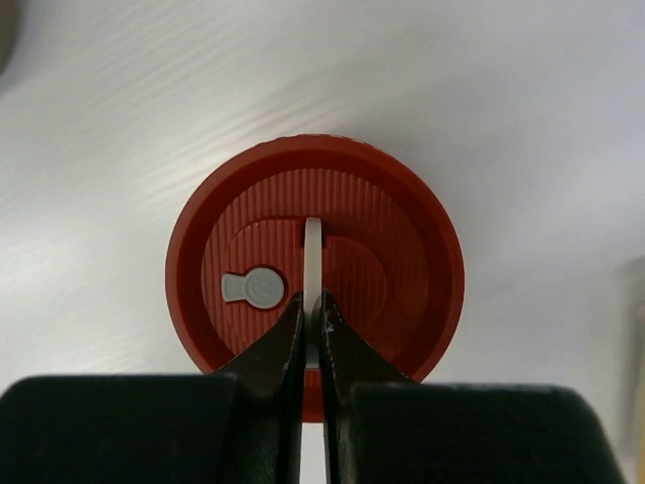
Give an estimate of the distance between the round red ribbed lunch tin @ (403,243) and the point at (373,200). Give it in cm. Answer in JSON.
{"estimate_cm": 2.0}

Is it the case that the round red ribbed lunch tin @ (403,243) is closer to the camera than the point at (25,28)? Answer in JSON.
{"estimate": true}

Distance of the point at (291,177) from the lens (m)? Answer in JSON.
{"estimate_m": 0.145}

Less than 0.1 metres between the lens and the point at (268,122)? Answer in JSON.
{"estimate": false}

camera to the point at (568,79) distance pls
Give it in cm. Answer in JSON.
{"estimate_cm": 18.5}

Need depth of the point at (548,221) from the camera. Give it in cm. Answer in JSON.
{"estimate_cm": 20.4}

